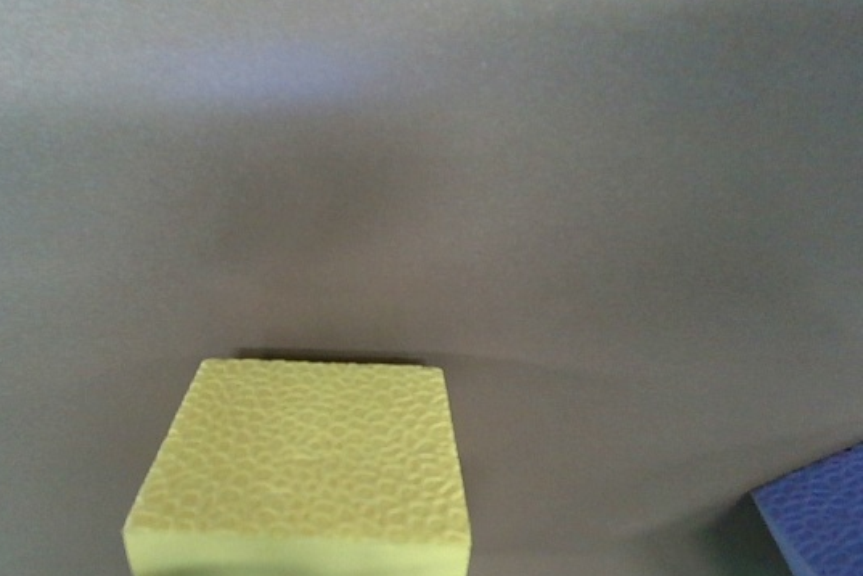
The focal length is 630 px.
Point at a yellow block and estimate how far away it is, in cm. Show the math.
Position in the image: (296, 531)
Endpoints: (125, 545), (469, 558)
Apparent size = √((469 - 125)² + (558 - 545)²) = 344 px
Real size ≈ 6.0 cm
Depth = focal length × real size / apparent size = 630 × 6.0 / 344 = 11.0 cm
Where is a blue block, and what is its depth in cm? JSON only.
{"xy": [810, 509], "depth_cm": 16.8}
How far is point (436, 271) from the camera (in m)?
0.15
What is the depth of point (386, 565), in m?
0.11
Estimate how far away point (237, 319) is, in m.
0.16
